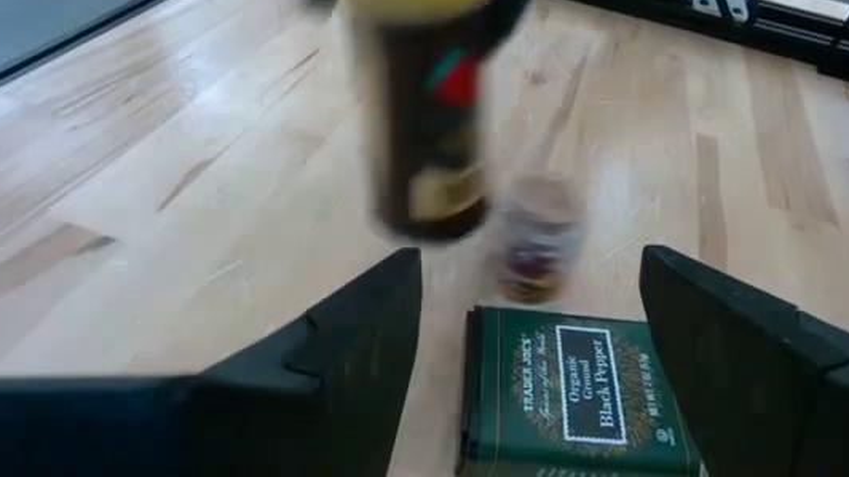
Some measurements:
Question: If I'm looking through this camera, how far away is the green tin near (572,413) (mm)?
Answer: 173

Question: To center the green tin on the gripper's axis, what sideways and vertical motion is required (mm)? Positive means right and down.
Answer: (19, 77)

